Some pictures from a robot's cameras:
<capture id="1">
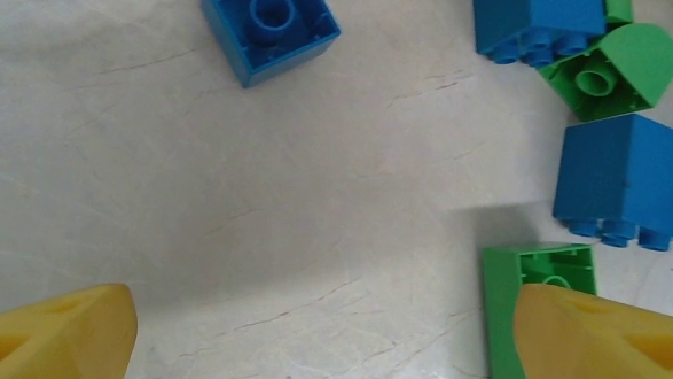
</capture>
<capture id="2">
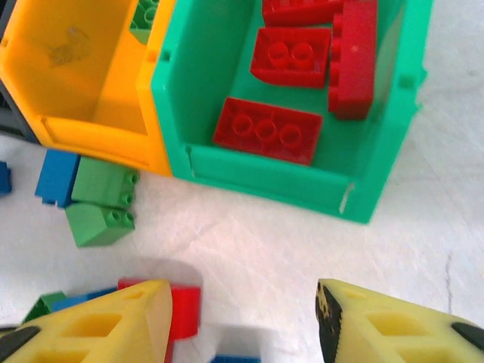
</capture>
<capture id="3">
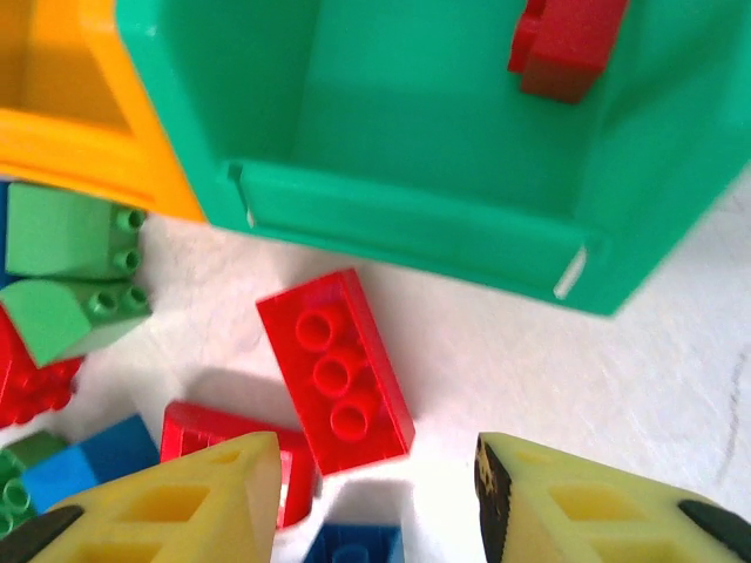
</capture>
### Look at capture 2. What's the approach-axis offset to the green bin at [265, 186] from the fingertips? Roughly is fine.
0.08 m

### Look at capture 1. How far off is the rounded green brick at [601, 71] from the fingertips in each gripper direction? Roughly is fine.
0.10 m right, 0.02 m up, 0.09 m forward

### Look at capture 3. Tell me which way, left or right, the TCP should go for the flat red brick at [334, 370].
Left

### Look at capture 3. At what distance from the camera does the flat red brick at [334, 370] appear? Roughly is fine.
0.15 m

